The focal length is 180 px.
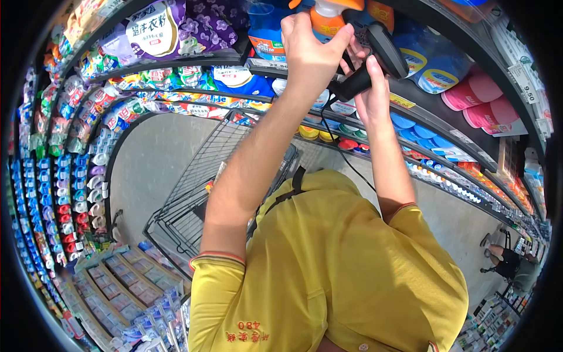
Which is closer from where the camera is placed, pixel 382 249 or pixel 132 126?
pixel 382 249

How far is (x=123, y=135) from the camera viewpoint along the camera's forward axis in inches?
65.23

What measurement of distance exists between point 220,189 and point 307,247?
6.19 inches

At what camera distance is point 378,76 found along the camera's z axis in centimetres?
20.7

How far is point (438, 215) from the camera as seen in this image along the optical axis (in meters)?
1.346

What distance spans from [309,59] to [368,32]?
105mm

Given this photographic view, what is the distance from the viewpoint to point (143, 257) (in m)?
1.338

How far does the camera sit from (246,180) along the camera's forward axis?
24.7 cm

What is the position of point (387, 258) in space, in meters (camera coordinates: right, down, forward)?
(0.141, 0.109, 0.195)

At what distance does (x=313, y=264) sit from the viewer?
22.6 cm

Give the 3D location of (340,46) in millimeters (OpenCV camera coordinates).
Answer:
(74, -169, 178)

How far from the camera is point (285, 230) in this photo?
313 mm

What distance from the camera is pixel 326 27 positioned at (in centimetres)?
18.7

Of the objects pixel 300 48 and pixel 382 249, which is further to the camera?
pixel 382 249

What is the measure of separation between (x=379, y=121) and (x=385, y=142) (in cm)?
4.5

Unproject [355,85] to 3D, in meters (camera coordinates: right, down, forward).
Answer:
(0.132, -0.166, 0.275)

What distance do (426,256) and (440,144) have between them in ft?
1.668

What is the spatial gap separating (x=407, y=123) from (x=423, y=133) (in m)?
0.086

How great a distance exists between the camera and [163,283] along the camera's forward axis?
114.2 cm

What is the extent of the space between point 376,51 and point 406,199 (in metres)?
0.292
